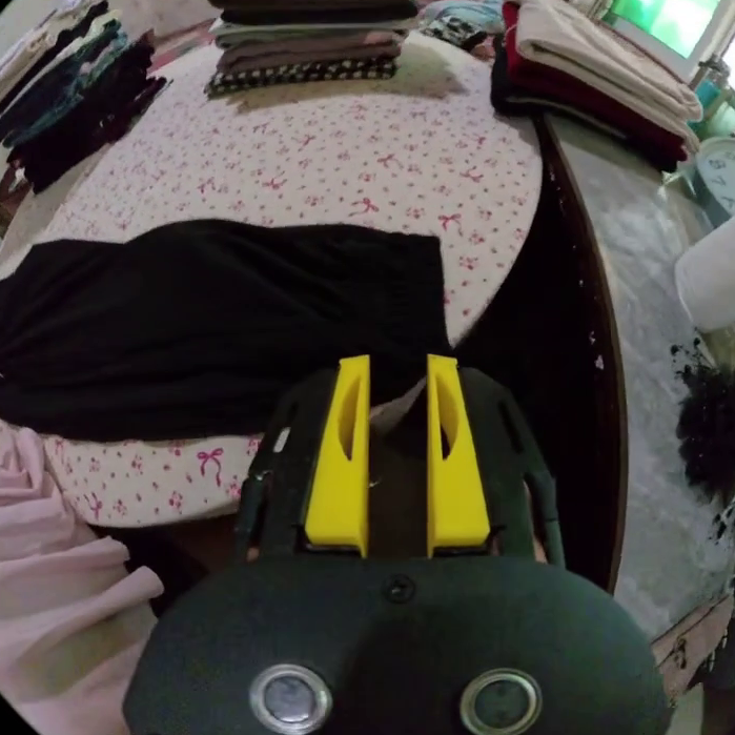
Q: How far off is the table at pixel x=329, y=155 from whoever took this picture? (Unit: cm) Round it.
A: 39 centimetres
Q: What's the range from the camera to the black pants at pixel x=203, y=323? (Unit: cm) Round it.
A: 32 centimetres
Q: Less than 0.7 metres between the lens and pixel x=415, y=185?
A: Yep
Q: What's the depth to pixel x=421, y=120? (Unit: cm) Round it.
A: 41 centimetres
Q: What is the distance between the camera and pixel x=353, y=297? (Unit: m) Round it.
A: 0.32 metres
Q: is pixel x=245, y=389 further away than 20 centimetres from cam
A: Yep
